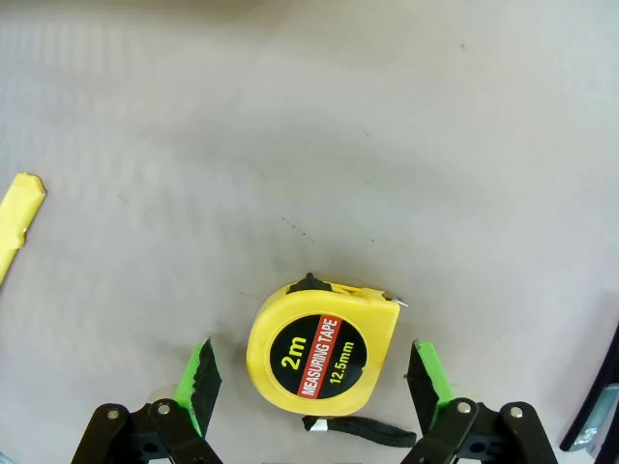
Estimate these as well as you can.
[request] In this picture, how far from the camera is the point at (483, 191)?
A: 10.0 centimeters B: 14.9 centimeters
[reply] B
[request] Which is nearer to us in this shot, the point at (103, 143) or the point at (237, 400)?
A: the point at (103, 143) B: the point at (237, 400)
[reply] A
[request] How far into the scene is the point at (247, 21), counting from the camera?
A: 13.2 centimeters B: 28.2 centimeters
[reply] A
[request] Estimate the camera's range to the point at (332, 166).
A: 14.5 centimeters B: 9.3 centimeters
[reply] A
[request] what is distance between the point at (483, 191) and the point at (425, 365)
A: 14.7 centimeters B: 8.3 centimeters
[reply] B
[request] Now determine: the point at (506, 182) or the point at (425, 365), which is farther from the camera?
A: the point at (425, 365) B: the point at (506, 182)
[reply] B
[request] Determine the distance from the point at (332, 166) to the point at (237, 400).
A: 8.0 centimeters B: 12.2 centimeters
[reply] B
